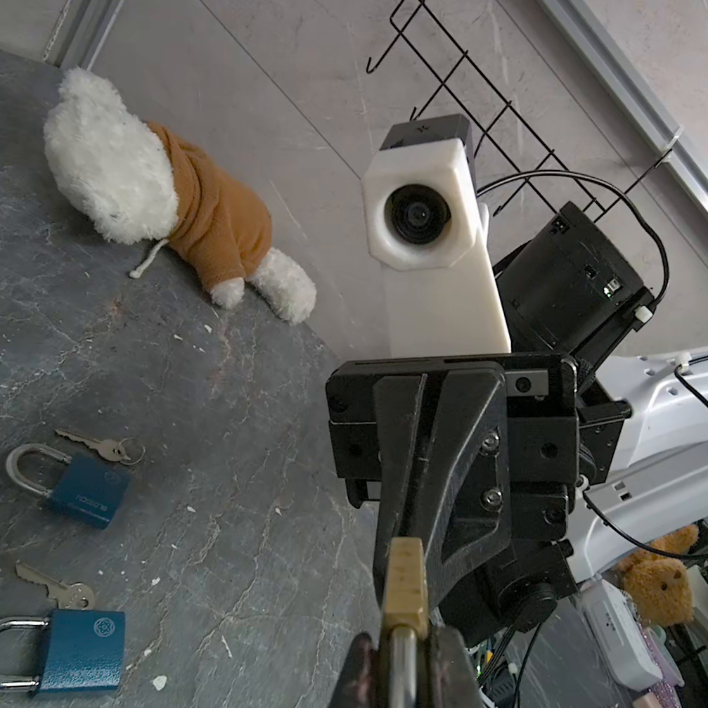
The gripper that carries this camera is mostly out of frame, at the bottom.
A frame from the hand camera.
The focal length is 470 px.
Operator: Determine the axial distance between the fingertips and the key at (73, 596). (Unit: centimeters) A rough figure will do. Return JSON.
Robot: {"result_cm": 13}
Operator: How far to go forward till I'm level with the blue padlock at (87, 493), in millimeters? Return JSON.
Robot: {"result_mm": 170}
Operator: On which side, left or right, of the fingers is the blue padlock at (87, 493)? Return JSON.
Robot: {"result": "left"}
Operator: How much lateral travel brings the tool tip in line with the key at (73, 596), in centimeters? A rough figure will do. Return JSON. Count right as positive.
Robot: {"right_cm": -18}
